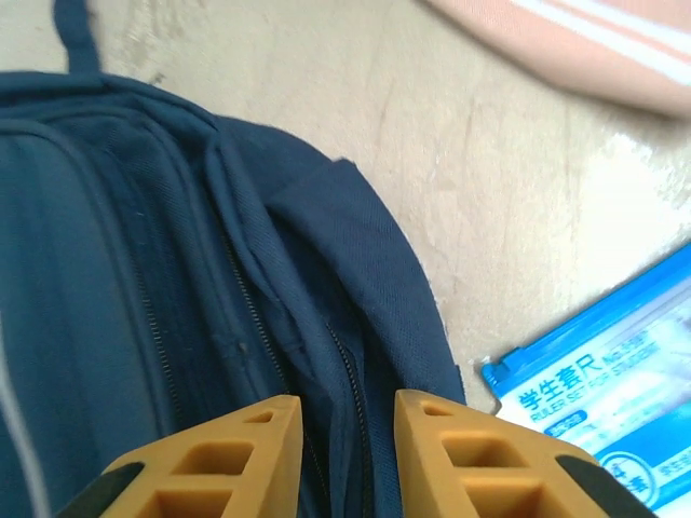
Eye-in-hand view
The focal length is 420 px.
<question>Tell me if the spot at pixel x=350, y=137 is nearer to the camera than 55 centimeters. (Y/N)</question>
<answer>Y</answer>
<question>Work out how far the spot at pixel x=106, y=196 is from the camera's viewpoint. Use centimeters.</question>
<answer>approximately 14.2 centimeters</answer>
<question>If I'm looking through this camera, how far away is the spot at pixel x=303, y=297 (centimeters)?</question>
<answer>approximately 12.9 centimeters</answer>
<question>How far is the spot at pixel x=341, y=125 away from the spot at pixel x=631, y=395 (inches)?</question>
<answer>approximately 7.2 inches</answer>
